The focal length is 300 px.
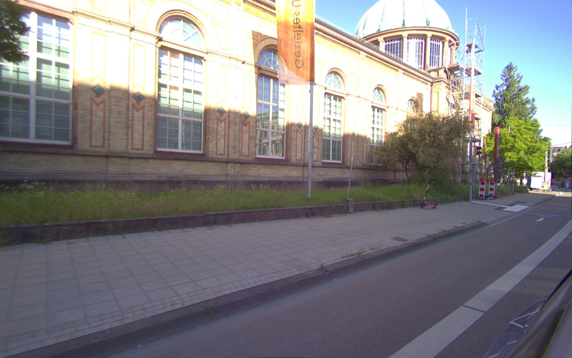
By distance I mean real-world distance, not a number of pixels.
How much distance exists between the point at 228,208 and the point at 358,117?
48.2 ft

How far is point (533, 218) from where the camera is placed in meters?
11.5

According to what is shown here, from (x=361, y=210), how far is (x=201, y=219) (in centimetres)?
623

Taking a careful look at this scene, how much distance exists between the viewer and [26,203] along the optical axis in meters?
5.26

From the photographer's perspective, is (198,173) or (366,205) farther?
(198,173)

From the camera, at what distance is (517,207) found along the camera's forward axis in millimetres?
14955

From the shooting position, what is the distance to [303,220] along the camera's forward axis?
8466 mm

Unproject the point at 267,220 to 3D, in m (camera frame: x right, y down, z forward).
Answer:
(-0.40, 1.19, 8.13)

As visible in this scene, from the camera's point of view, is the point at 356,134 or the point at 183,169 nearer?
the point at 183,169

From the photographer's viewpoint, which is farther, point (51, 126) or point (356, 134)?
point (356, 134)

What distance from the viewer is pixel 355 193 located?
1136 cm

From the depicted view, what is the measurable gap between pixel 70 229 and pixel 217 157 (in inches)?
330

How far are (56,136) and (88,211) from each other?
614 centimetres

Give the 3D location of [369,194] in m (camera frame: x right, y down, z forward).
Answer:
(3.44, 0.70, 11.62)

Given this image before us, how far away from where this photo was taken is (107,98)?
10897mm

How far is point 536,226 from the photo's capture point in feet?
31.1

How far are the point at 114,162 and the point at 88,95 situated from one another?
2.43 metres

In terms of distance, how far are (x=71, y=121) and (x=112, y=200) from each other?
6140 mm

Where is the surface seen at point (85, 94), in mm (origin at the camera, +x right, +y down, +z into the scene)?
(-6943, -2752, 10448)

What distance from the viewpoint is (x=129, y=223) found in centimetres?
610

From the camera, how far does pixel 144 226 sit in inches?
247

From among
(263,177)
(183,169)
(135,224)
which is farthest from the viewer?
(263,177)

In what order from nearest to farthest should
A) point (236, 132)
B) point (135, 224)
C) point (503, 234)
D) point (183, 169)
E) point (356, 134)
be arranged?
point (135, 224), point (503, 234), point (183, 169), point (236, 132), point (356, 134)
